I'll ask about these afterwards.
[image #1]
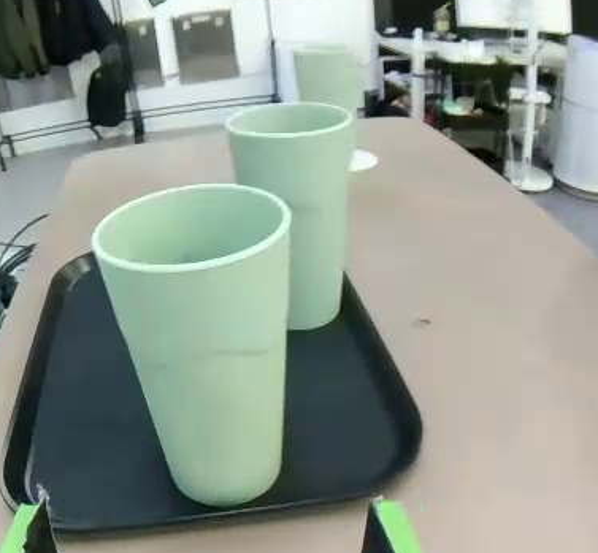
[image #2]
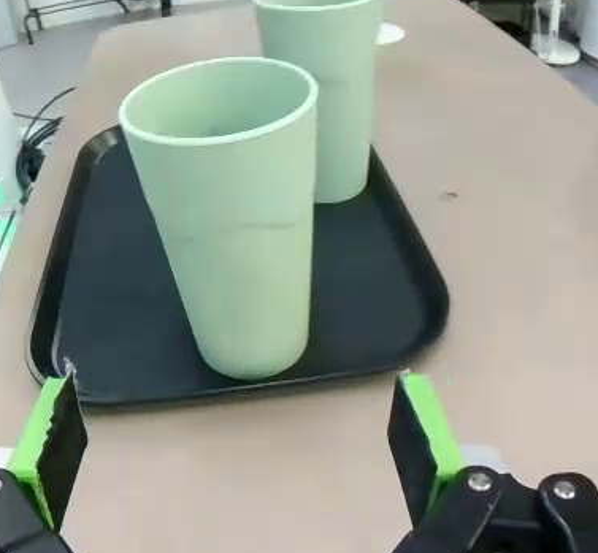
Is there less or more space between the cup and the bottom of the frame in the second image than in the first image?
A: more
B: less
A
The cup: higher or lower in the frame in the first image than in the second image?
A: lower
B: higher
A
